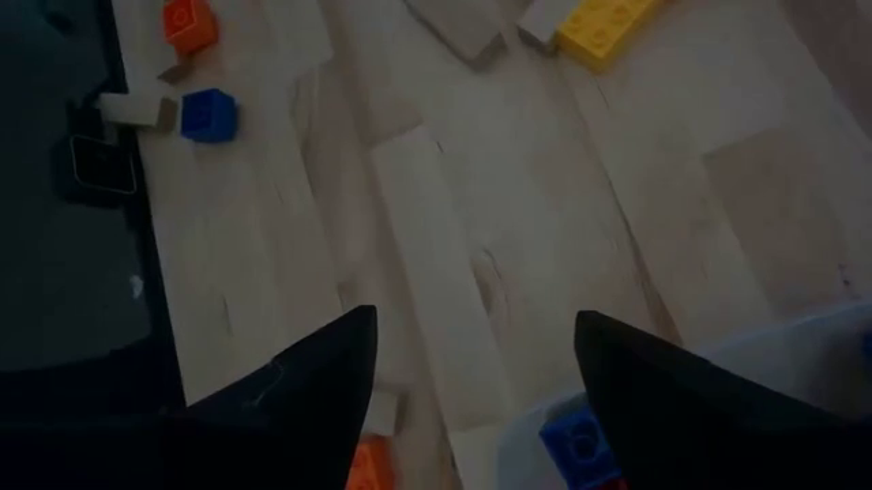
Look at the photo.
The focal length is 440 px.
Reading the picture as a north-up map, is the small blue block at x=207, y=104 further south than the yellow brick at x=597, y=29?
yes
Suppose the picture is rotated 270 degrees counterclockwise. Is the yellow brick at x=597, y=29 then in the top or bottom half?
bottom
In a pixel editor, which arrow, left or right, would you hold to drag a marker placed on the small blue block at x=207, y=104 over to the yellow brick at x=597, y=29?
right
